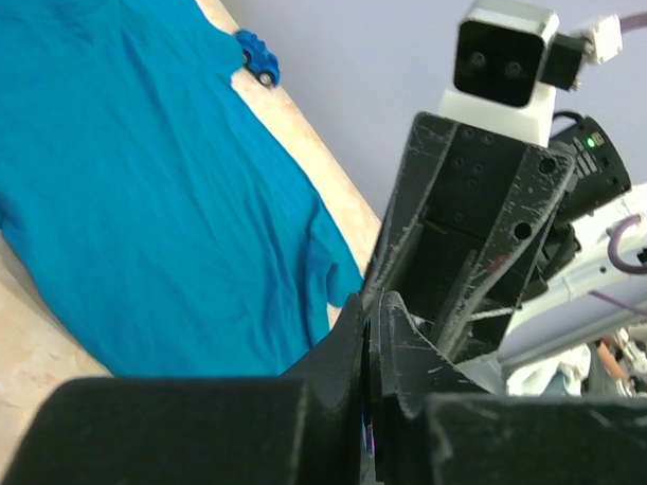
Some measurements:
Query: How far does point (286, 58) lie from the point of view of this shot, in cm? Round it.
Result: Its depth is about 86cm.
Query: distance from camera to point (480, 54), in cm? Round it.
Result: The camera is 21cm from point (480, 54).
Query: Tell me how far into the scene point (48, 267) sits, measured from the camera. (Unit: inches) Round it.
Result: Estimated at 14in.
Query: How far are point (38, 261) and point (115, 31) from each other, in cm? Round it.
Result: The distance is about 32cm.
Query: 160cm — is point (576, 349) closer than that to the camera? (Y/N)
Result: Y
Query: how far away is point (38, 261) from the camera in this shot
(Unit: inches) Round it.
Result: Depth: 14in.
